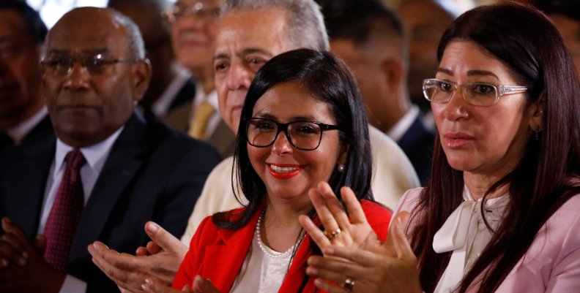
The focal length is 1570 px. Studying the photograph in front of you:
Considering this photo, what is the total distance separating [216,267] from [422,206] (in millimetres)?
607

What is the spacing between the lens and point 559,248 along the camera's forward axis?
11.4 ft

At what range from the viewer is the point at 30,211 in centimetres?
635

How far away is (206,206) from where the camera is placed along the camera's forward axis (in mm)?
5758

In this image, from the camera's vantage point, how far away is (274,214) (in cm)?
439

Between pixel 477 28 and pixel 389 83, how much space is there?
439cm

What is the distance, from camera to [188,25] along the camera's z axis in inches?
367

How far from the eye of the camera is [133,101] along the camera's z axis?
21.5 ft

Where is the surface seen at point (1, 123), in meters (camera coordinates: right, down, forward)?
(-1.51, -0.12, 8.23)

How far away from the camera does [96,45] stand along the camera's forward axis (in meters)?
6.30

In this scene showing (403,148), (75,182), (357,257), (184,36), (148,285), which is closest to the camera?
(357,257)

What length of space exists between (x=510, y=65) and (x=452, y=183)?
491 millimetres

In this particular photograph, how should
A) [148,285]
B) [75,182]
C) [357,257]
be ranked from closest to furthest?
[357,257]
[148,285]
[75,182]

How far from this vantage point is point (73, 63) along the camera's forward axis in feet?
20.6

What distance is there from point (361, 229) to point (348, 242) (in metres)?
0.07

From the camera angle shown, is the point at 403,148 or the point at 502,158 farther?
the point at 403,148

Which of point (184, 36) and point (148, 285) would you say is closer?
point (148, 285)

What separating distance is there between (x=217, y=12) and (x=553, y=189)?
541cm

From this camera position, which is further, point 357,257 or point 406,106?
point 406,106

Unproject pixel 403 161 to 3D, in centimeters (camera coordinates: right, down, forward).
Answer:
(41, 5, 562)

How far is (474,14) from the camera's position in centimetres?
379

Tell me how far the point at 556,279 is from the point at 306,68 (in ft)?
3.63

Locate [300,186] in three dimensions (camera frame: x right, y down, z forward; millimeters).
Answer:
(28, 108, 4210)
